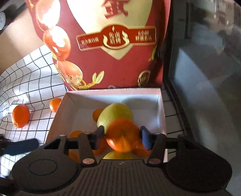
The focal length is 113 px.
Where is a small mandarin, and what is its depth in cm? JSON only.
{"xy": [55, 104], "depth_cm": 25.9}
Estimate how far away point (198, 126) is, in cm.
14.4
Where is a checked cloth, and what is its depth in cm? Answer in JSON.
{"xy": [30, 84], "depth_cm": 27.5}
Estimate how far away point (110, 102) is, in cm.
22.0
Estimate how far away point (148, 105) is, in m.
0.214
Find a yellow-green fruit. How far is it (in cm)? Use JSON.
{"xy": [116, 113], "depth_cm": 18.1}
